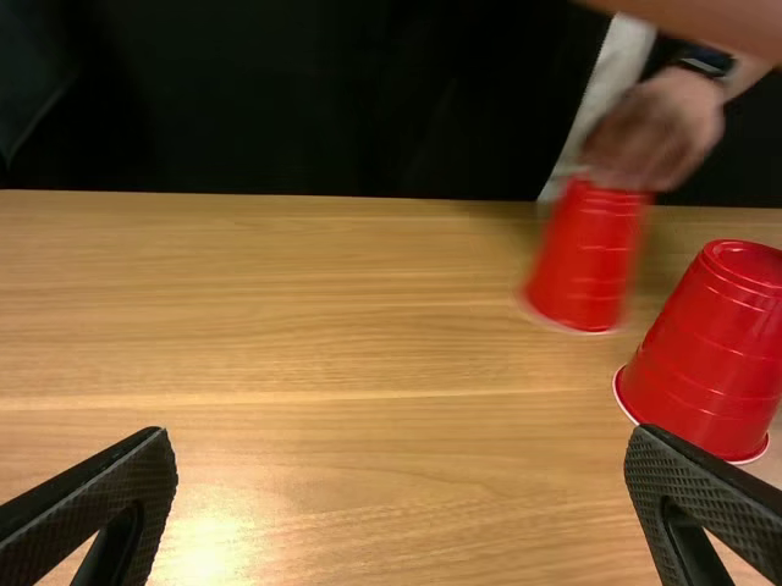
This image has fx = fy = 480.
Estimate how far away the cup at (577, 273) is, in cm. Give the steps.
True size ≈ 11.5 cm
Edges: (564, 327), (599, 188)
Size in pixels = sqrt((599 - 564)^2 + (327 - 188)^2) = 143 px
Depth = focal length * true size / size in pixels = 480 * 11.5 / 143 = 38.6 cm
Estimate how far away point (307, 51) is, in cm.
55.3
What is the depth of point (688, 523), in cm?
6.5
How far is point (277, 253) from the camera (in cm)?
47.1
